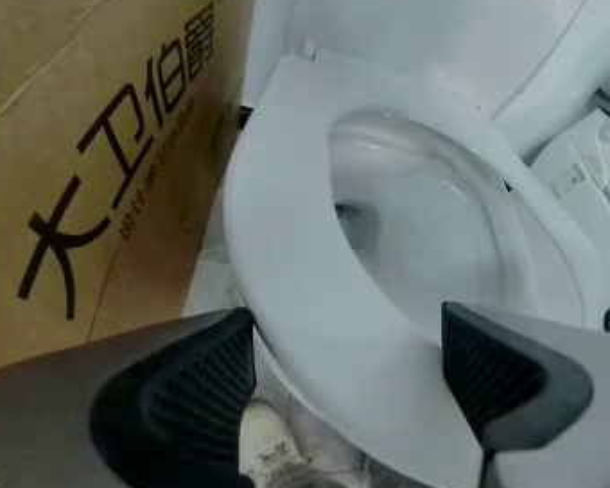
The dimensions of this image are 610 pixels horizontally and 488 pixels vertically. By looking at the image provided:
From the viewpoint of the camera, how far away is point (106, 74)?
0.138 meters

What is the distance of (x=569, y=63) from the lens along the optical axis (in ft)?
1.298

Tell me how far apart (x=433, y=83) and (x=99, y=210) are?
0.411m

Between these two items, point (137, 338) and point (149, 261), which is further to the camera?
point (149, 261)

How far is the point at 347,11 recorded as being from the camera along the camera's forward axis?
0.239m

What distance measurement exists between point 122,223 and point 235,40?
0.368 meters

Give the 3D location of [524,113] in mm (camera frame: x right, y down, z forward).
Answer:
(643, -354, 571)

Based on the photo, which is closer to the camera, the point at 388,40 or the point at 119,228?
the point at 119,228

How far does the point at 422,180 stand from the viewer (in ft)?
1.274

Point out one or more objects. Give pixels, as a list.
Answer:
- seat (318,313)

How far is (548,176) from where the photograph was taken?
0.592m

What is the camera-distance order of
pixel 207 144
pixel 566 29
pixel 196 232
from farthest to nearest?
1. pixel 196 232
2. pixel 207 144
3. pixel 566 29

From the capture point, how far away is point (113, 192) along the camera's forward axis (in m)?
0.196

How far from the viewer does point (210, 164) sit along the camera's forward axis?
49.5cm

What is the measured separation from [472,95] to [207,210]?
1.790 ft

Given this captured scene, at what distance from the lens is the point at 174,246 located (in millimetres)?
403

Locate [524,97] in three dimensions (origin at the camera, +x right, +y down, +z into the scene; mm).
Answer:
(607, -379, 524)

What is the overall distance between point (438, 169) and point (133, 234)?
0.390 meters
